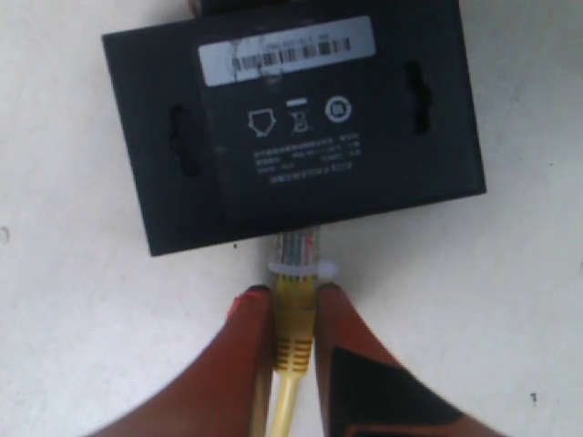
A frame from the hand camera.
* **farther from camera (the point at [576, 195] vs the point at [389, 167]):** The point at [576, 195]
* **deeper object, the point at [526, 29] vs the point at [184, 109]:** The point at [526, 29]
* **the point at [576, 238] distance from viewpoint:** 13.4 cm
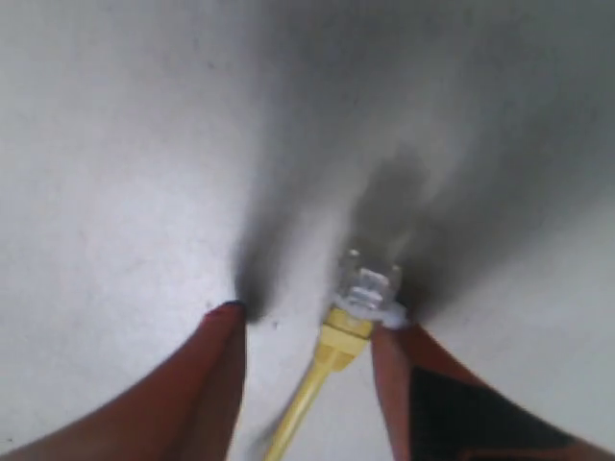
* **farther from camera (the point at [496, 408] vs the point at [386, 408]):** The point at [386, 408]
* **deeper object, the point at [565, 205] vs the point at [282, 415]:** The point at [282, 415]
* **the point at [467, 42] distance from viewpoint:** 8.8 cm
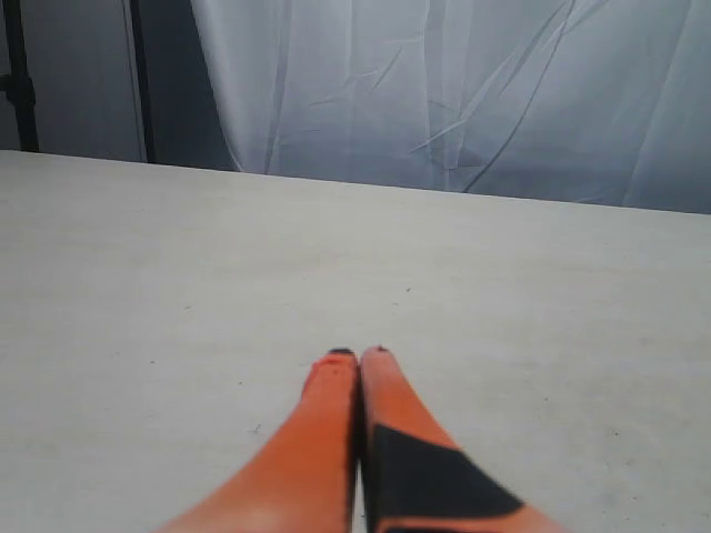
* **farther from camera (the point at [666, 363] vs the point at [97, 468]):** The point at [666, 363]
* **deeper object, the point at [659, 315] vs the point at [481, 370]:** The point at [659, 315]
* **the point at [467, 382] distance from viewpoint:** 39.1 cm
